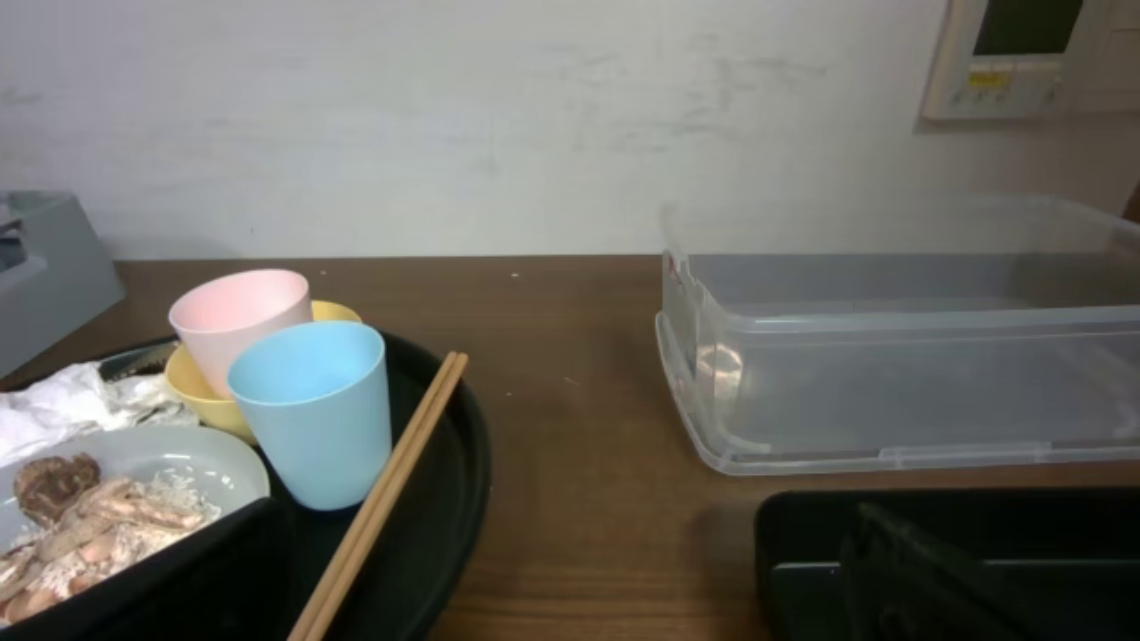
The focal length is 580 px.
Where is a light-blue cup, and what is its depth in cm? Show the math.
Position in the image: (307, 380)
Endpoints: (302, 325), (319, 508)
Apparent size = √((319 - 302)² + (508 - 325)²) = 184 px
Physical size ≈ 9.9 cm
Distance = focal length × physical size / apparent size = 580 × 9.9 / 184 = 31.2 cm
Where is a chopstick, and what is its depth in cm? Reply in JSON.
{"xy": [317, 613], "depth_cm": 25.3}
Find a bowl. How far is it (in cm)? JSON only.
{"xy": [216, 410], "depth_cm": 33.9}
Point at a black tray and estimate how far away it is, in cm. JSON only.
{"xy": [1055, 535], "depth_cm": 27.1}
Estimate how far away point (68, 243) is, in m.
0.501
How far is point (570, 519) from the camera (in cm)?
31.3
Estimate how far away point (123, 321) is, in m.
0.518
